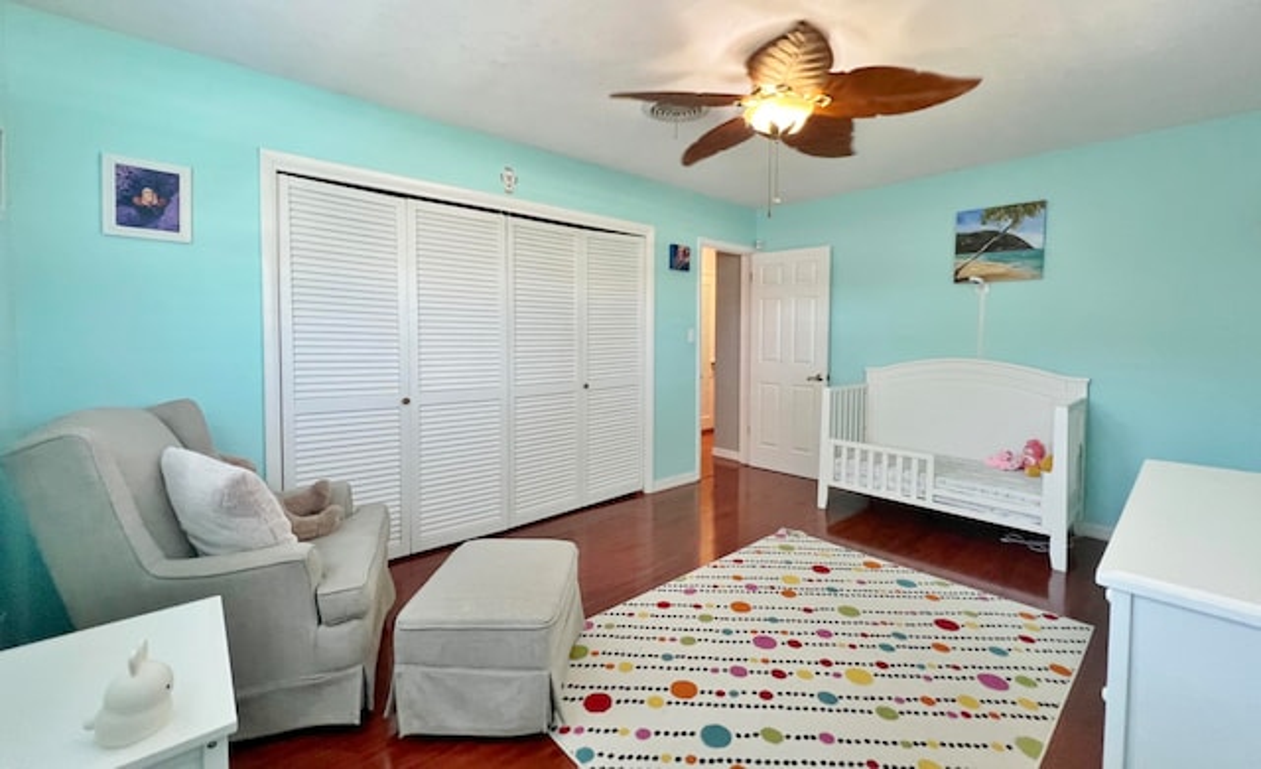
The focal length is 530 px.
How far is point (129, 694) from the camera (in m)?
0.880
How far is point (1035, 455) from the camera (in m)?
3.174
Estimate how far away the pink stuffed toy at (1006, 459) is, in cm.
327.0
